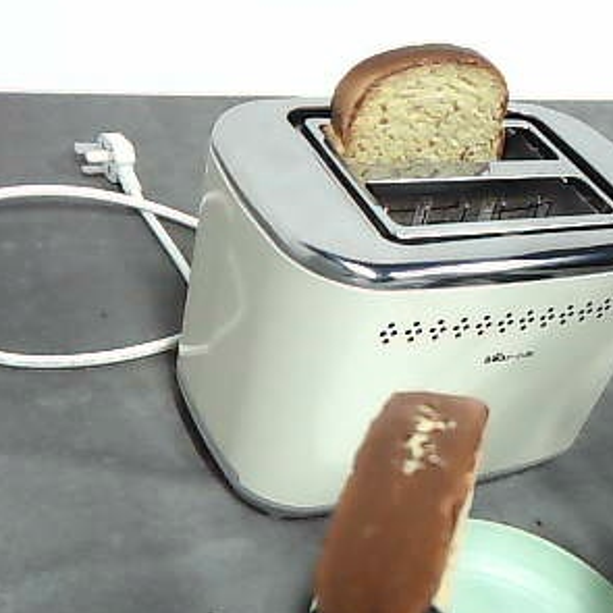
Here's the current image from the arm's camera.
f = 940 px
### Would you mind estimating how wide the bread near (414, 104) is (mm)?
56 mm

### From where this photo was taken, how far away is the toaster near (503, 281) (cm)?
44.0 cm

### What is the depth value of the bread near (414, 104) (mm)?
475 mm

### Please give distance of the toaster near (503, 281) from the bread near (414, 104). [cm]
10.9 cm

